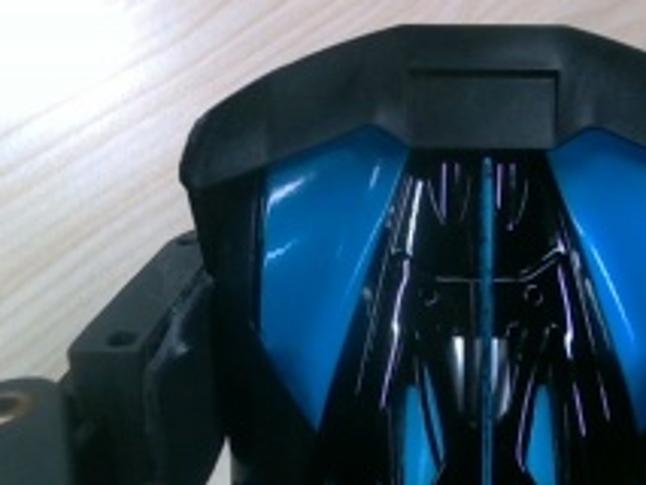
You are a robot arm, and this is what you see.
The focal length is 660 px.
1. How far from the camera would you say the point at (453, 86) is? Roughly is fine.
71 mm, roughly.
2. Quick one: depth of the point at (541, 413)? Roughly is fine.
74 mm.
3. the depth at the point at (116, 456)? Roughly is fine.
70 mm.
